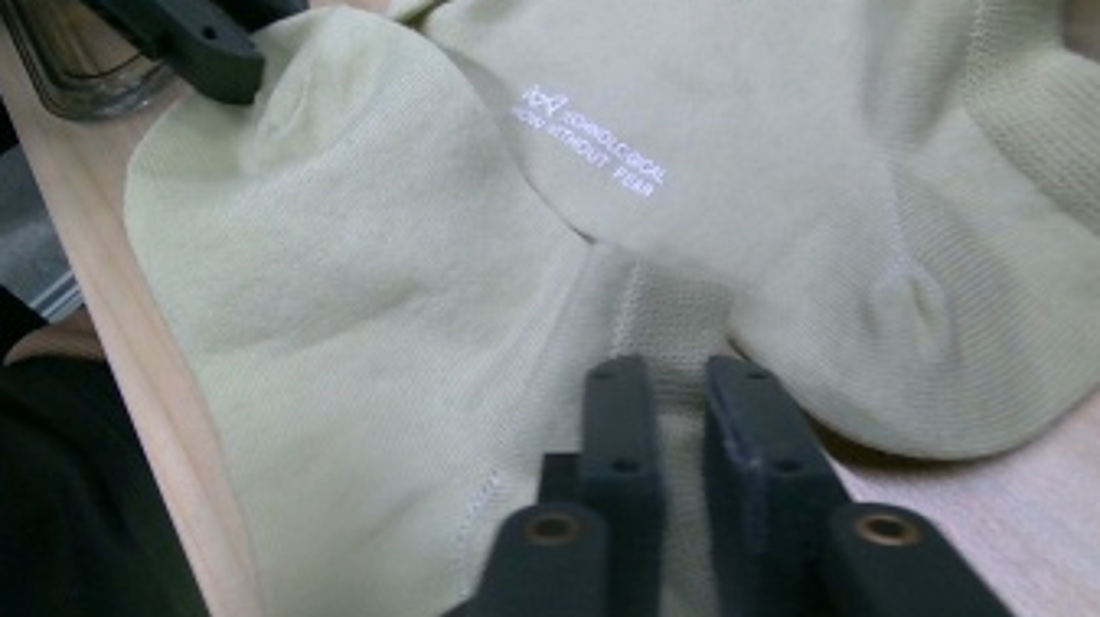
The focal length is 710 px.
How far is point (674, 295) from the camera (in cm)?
10.8
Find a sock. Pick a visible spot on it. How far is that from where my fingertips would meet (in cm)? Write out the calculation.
Where the fingertips would meet: pixel (667, 424), depth ≈ 11.2 cm
Sock: pixel (396, 311), depth ≈ 12.5 cm
Ahead = object depth - fingertip depth = 12.5 - 11.2 = 1.3 cm
Right of the fingertips ≈ -4.7 cm
Down from the fingertips ≈ -1.9 cm
Total distance = √(ahead² + right² + down²) = √(1.3² + (-4.7)² + (-1.9)²) = 5.2 cm
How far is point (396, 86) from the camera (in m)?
0.149
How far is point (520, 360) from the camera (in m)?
0.114
